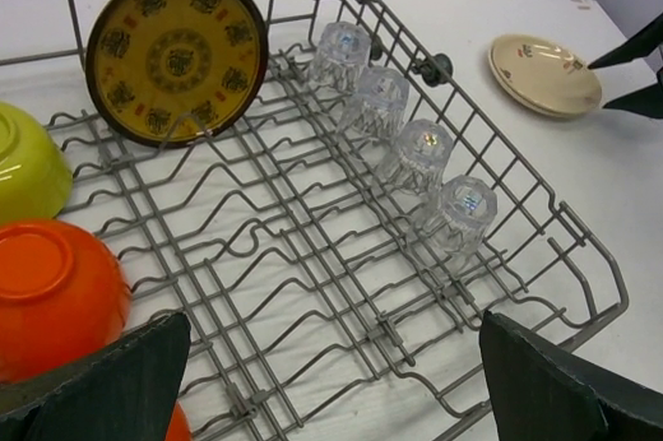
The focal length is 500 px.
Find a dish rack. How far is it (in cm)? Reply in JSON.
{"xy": [333, 375], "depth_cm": 37.7}
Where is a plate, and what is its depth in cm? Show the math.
Location: (177, 43)
Edge pixels: (87, 56), (267, 56)
Apparent size = 267 - 87 = 180 px
Actual size: about 14.3 cm
Distance = focal length * actual size / apparent size = 500 * 14.3 / 180 = 39.7 cm
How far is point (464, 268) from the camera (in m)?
0.47
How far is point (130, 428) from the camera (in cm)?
11.0
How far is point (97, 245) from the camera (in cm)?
32.7
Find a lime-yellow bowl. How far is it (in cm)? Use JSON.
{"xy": [5, 172], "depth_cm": 32.5}
